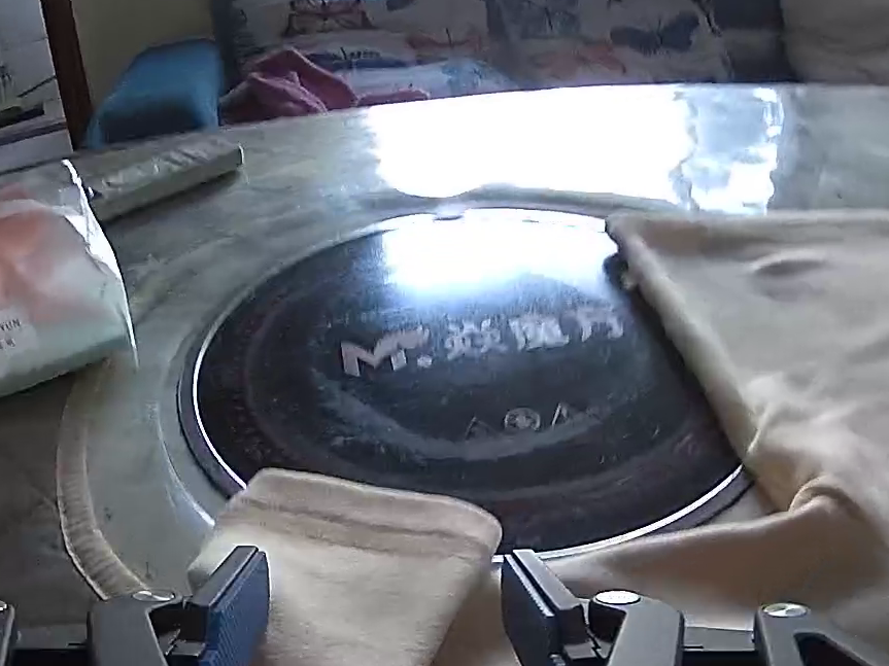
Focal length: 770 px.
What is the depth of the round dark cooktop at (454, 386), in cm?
28.2
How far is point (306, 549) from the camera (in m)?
0.17
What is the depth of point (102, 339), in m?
0.28
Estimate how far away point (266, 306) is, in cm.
32.9
